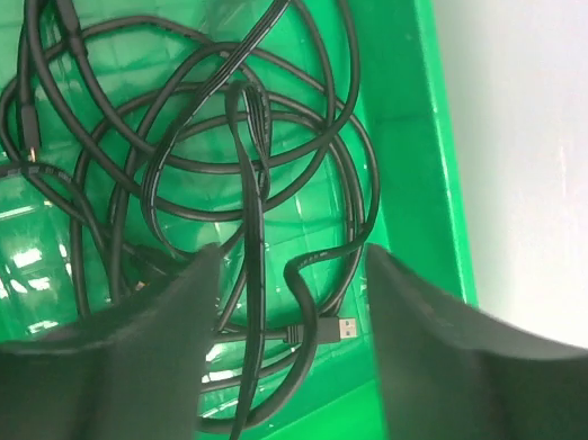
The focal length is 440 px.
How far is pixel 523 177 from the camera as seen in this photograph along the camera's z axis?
0.790 ft

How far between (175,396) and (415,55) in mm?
202

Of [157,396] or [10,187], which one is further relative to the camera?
[10,187]

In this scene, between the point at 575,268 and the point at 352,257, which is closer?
the point at 575,268

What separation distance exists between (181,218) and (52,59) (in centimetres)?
9.6

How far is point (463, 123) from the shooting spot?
26.8 centimetres

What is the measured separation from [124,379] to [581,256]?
232mm

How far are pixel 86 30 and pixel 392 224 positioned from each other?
0.201 m

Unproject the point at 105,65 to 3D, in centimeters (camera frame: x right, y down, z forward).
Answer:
(-9.2, -7.5, 21.1)

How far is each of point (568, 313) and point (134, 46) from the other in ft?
0.875

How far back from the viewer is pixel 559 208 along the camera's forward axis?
227 mm

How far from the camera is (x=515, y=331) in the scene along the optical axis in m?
0.082

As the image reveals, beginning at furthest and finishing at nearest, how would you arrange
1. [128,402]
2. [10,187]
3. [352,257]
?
1. [352,257]
2. [10,187]
3. [128,402]

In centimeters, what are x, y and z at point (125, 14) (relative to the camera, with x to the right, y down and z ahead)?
(-8.3, -10.1, 21.2)

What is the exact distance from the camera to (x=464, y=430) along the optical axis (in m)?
0.066

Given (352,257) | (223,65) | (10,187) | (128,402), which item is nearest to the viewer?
(128,402)

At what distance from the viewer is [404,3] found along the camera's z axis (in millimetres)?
224

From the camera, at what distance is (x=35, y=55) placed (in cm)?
17.8

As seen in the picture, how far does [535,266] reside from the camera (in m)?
0.248

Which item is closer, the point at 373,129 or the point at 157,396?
the point at 157,396

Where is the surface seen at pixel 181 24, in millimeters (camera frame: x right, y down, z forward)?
(-58, -101, 223)

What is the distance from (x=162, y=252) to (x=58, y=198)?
55 millimetres

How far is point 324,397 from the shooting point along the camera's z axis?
0.281m
